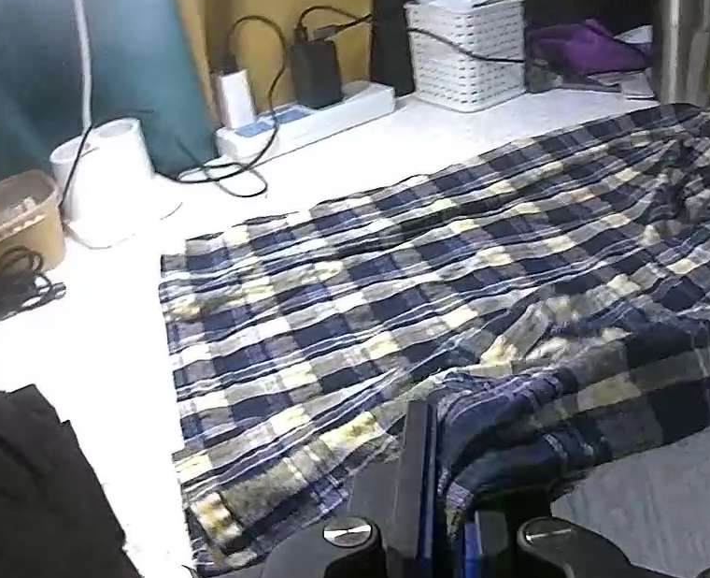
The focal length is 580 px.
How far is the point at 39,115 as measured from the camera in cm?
45.9

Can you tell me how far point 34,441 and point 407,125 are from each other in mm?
453

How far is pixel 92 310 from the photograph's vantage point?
38.1 centimetres

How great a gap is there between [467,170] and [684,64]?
289 millimetres

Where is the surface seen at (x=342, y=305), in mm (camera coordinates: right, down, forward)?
(-7, 10, 335)

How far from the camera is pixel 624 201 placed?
0.370 m

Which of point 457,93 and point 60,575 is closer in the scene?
point 60,575

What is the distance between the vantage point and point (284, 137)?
0.549 meters

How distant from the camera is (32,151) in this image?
0.468m

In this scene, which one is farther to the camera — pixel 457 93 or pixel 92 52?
pixel 457 93

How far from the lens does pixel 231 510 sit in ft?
0.732

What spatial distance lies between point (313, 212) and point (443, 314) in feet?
0.522

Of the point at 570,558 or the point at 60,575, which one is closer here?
the point at 570,558

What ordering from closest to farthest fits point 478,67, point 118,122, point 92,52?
point 92,52, point 118,122, point 478,67

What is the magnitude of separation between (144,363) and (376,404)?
15.7 cm

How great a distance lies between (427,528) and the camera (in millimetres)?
87

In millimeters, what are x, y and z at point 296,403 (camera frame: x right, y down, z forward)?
(-30, 56, 277)

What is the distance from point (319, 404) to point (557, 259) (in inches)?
6.97

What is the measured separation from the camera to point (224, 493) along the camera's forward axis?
8.97 inches

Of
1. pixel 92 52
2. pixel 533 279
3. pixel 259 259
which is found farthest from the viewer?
pixel 92 52

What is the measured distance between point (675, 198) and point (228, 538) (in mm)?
357

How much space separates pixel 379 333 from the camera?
1.014 feet

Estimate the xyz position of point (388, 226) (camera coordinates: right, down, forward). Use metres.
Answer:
(0.023, -0.043, 0.398)
